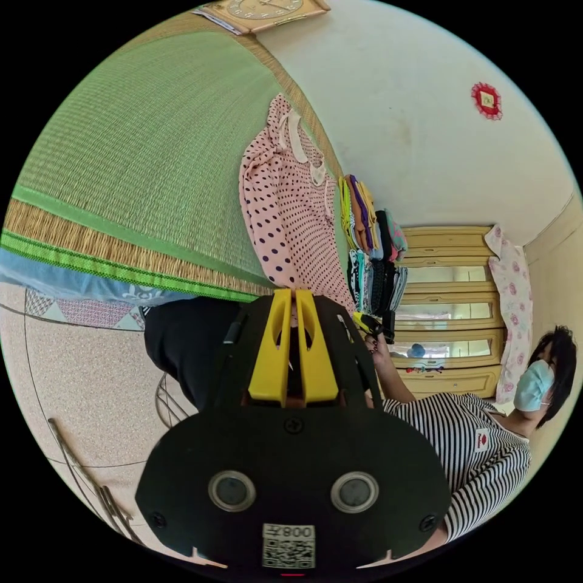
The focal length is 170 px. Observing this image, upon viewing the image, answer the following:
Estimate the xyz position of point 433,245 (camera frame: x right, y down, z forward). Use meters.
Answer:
(1.441, -0.535, 1.374)

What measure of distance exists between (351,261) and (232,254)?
2.810 feet

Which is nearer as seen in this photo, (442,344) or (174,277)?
(174,277)

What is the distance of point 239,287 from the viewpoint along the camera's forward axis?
24.7 cm

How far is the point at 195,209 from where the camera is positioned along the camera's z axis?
0.586 feet

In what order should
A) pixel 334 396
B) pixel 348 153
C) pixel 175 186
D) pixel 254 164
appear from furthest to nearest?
pixel 348 153 > pixel 254 164 > pixel 175 186 > pixel 334 396

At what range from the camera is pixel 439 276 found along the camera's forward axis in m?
1.344

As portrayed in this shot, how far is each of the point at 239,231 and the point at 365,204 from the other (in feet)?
2.755

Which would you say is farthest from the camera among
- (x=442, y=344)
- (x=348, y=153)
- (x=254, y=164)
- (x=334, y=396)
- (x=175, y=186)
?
(x=442, y=344)

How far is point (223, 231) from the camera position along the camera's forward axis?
22.0 cm

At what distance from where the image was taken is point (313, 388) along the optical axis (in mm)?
64

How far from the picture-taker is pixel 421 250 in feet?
4.726

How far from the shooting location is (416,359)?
1.384m

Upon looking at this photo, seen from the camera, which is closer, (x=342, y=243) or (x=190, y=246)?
(x=190, y=246)

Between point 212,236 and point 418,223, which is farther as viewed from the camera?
point 418,223

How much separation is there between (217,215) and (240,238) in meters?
0.052

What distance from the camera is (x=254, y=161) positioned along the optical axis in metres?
0.242

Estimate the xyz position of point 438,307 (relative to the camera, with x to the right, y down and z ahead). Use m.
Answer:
(1.430, 0.102, 1.338)

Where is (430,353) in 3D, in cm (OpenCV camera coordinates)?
(135.4, 55.3, 131.6)

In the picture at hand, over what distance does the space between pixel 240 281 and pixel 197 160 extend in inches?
7.61

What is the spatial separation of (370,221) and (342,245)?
0.205 metres

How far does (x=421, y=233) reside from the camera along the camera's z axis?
1.460 metres

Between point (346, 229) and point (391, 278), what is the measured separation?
59.4cm
